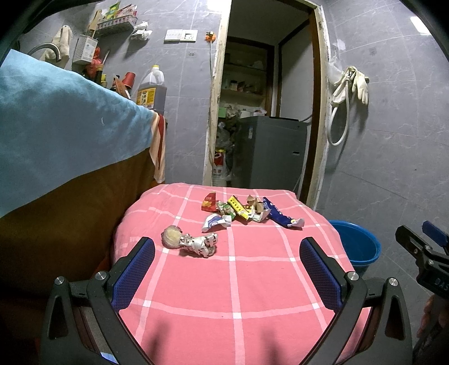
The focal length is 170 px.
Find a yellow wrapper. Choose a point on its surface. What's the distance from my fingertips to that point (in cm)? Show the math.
Where the fingertips would meet: pixel (225, 234), depth ≈ 13.1 cm
Yellow wrapper: pixel (237, 206), depth ≈ 37.8 cm
Forward = object depth - fingertip depth = 37.8 - 13.1 = 24.7 cm
Right of the fingertips ≈ 2.6 cm
Down from the fingertips ≈ 0.4 cm
Total distance = √(forward² + right² + down²) = √(24.7² + 2.6² + 0.4²) = 24.8 cm
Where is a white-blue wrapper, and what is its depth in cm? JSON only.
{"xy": [215, 222], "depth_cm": 31.8}
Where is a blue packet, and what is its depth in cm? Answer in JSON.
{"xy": [276, 215], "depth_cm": 40.2}
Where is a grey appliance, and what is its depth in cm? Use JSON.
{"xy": [271, 152], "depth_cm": 130.5}
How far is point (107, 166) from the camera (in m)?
0.24
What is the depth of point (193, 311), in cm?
16.0
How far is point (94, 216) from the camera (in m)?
0.21
